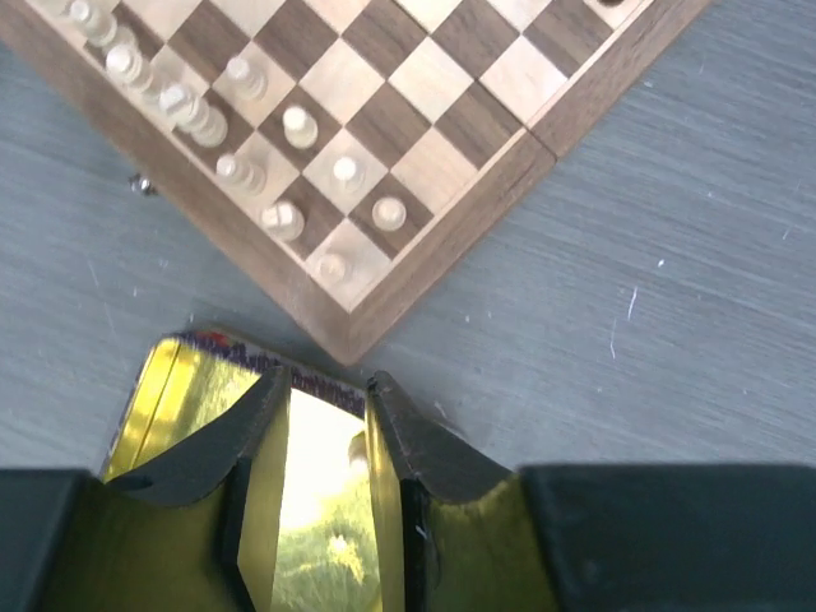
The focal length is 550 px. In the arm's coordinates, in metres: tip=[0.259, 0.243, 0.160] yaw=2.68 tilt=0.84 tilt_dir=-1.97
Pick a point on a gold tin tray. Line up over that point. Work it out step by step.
Gold tin tray: at (184, 383)
Spot straight below the gripper: (346, 340)
Gap right in the image: about -0.090 m
Gap up in the image: about -0.026 m
Image right, in the arm's axes = (cos(yaw), sin(yaw)) = (cos(2.68), sin(2.68)) = (-0.895, 0.445)
Image up, in the arm's axes = (-sin(yaw), cos(yaw)) = (-0.445, -0.895)
Move = gap right * image right + gap up * image up = -0.090 * (-0.895, 0.445) + (-0.026) * (-0.445, -0.895) = (0.092, -0.017) m
Goal = tip + move = (0.259, 0.243) + (0.092, -0.017) = (0.351, 0.226) m
Length of the move = sqrt(0.092^2 + (-0.017)^2) = 0.094 m
Already lined up (within 0.02 m)? 0.094 >= 0.02, so no
